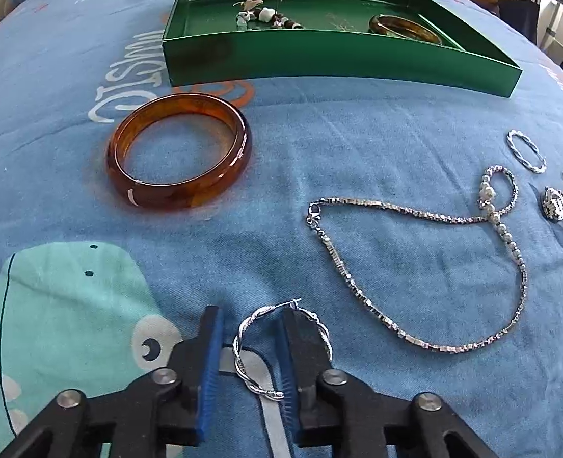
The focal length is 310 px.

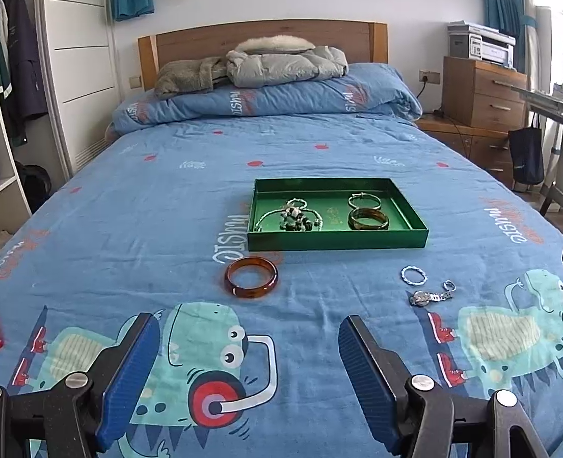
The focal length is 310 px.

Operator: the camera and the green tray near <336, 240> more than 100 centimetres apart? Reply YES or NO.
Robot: NO.
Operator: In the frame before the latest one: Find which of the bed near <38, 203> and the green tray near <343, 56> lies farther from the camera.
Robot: The green tray.
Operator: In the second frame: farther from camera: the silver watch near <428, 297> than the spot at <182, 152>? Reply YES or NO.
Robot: NO.
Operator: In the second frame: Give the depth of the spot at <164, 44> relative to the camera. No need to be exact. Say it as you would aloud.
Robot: One hundred sixty-three centimetres.
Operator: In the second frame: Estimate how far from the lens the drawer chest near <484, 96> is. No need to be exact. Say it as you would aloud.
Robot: One hundred fifty-one centimetres.
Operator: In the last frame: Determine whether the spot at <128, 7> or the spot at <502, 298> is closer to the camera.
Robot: The spot at <502, 298>.
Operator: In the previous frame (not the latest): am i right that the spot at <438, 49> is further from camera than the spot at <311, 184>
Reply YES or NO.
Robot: YES.
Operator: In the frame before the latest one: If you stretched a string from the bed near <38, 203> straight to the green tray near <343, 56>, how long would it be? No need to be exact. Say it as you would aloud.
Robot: Twenty-one centimetres.
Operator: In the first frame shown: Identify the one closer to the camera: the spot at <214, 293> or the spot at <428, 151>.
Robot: The spot at <214, 293>.
